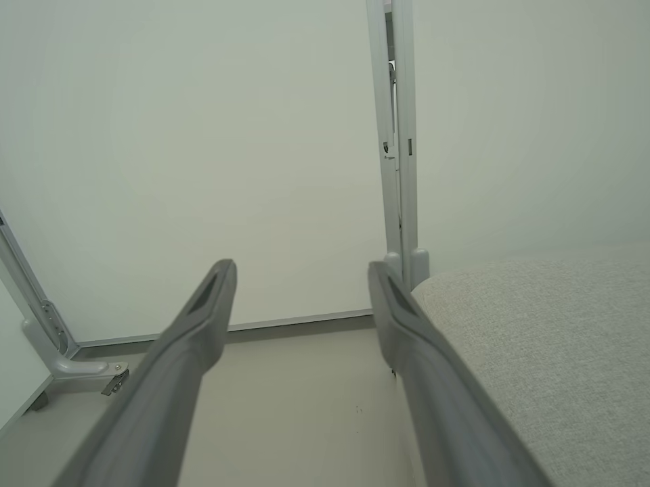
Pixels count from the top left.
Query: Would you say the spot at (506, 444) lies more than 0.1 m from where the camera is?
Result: No
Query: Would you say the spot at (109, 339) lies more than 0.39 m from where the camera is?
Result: Yes
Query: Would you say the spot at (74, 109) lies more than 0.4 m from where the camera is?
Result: Yes
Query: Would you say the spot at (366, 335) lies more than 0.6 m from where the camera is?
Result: Yes
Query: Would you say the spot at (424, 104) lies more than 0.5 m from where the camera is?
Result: Yes
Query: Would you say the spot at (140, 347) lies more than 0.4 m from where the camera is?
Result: Yes
